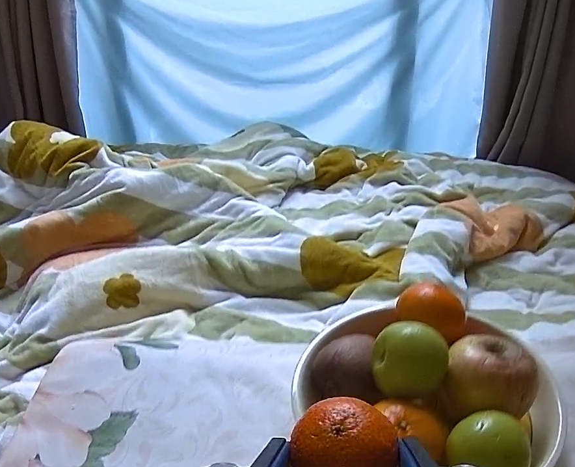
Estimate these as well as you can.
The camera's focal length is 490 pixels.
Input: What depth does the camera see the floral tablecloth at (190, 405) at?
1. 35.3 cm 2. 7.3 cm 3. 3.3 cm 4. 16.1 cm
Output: 1.
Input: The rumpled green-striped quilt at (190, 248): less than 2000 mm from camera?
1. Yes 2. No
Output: 1.
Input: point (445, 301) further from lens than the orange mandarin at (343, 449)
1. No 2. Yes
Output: 2.
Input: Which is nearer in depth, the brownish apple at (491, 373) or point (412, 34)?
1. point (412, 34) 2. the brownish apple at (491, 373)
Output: 2.
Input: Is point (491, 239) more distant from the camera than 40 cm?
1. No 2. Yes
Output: 2.
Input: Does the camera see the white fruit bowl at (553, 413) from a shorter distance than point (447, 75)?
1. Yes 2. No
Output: 1.
